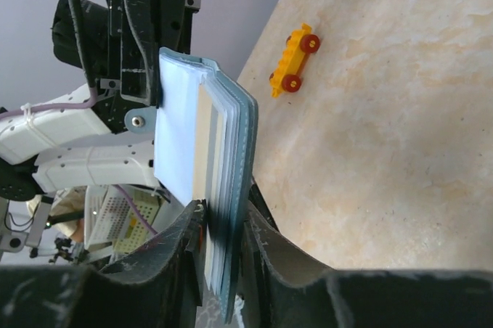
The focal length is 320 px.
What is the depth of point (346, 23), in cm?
43.0
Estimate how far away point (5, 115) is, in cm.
44.4
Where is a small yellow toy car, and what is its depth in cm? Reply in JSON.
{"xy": [303, 43], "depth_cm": 47.1}
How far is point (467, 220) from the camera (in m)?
0.231
